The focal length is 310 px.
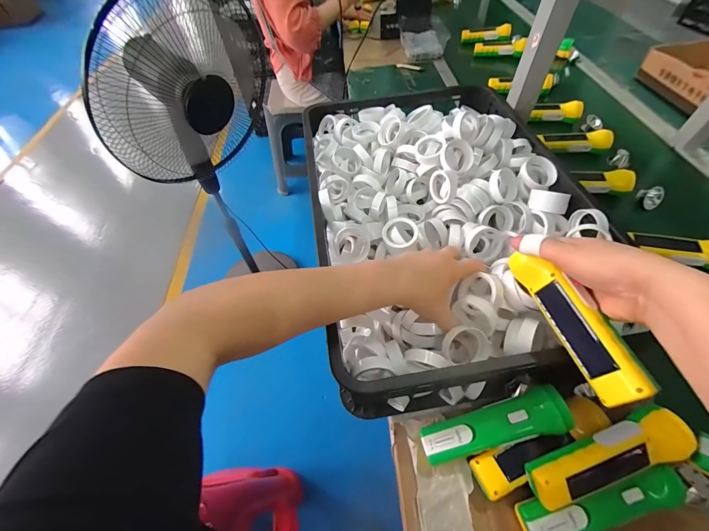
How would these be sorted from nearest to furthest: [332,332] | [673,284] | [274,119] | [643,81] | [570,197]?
[673,284] → [332,332] → [570,197] → [643,81] → [274,119]

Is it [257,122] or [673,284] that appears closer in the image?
[673,284]

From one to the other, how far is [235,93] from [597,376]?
2.765ft

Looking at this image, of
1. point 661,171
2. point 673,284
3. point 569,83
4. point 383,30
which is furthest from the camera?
point 383,30

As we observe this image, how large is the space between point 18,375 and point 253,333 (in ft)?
5.629

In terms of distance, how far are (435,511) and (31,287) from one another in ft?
7.284

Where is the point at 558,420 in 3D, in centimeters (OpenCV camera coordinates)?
(22.0, 16.7, 33.3)

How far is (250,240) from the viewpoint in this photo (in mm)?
1231

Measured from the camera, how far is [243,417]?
1.089 m

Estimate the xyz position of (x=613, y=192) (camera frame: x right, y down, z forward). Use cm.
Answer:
(53.3, -15.1, 63.8)

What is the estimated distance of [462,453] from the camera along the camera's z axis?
0.355 meters

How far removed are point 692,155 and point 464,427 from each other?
844 millimetres

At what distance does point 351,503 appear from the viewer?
1018mm

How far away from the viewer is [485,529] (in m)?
0.340

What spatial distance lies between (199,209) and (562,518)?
6.880 ft

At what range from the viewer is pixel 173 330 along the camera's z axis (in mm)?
251

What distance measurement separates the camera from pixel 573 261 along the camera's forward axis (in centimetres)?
28.4

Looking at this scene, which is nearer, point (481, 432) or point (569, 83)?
point (481, 432)

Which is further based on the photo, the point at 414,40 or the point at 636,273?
the point at 414,40

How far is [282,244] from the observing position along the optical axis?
1.893 m

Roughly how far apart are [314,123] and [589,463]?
0.670 m

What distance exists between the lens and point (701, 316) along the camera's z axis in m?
0.209

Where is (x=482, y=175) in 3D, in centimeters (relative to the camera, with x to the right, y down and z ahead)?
(21.3, -15.1, 51.6)
